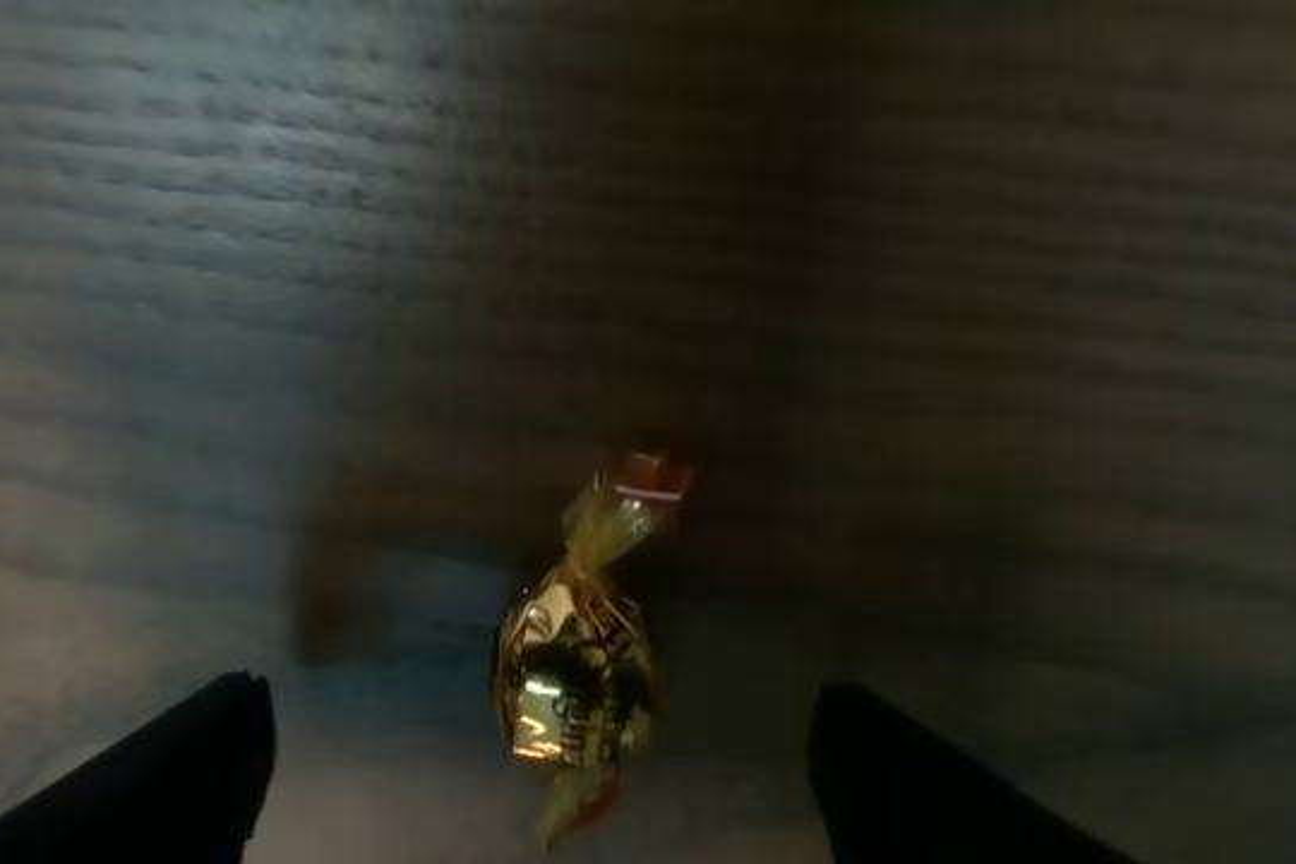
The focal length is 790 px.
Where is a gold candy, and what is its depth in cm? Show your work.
Location: (574, 668)
Edge pixels: (498, 632), (650, 656)
Apparent size = √((650 - 498)² + (656 - 632)²) = 154 px
Actual size ≈ 1.9 cm
Depth = focal length · actual size / apparent size = 790 · 1.9 / 154 = 9.7 cm
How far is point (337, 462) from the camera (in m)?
0.096
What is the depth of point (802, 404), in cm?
9.3
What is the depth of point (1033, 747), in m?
0.111
